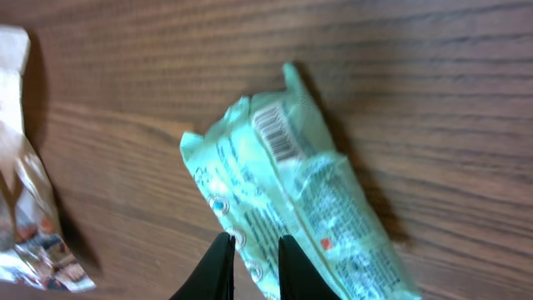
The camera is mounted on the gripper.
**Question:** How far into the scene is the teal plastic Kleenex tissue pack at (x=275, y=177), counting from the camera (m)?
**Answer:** 0.106

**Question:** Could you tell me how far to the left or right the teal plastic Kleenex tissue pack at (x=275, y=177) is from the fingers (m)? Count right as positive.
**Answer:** 0.004

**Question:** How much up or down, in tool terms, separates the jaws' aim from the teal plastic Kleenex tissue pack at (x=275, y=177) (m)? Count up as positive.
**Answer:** 0.017

